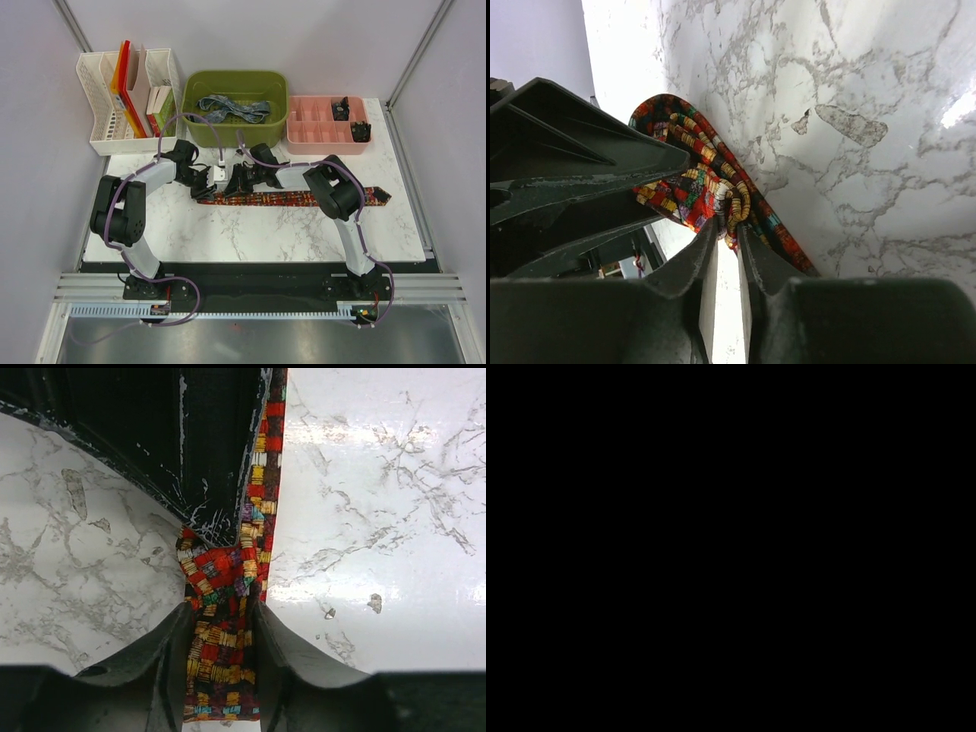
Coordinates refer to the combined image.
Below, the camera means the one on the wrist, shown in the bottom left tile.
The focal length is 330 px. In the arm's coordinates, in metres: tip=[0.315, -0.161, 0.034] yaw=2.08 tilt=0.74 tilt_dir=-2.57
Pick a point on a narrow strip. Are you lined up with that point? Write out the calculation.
Narrow strip: pixel (218, 675)
Spot straight below the gripper: (222, 606)
Offset right in the picture ≈ -0.001 m
Offset up in the picture ≈ -0.028 m
Picture right, in the arm's axes = (cos(yaw), sin(yaw)) = (cos(2.08), sin(2.08)) = (-0.487, 0.873)
Picture up, in the arm's axes = (-sin(yaw), cos(yaw)) = (-0.873, -0.487)
Move = offset right × picture right + offset up × picture up = -0.001 × (-0.487, 0.873) + (-0.028) × (-0.873, -0.487) = (0.025, 0.013) m
New position = tip + move = (0.315, -0.161) + (0.025, 0.013) = (0.340, -0.148) m
Distance to move = √(0.025² + 0.013²) = 0.028 m
Lined up (within 0.02 m)? 0.028 ≥ 0.02, so no
